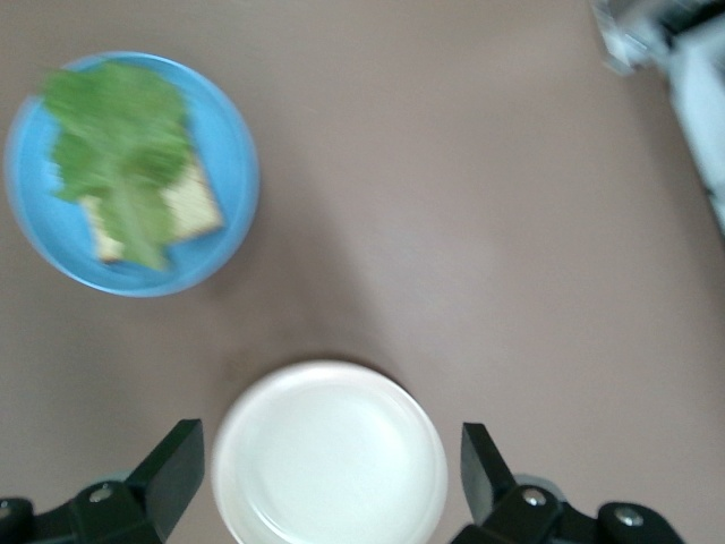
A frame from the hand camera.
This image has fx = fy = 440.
If the gripper shifted slightly right, as seen from its camera, would its distance to the lettuce leaf become smaller or larger?
a: larger
b: smaller
Answer:
a
With x growing to the right, is centre_x minus the lettuce leaf's x less than zero?
a: no
b: yes
Answer:
a
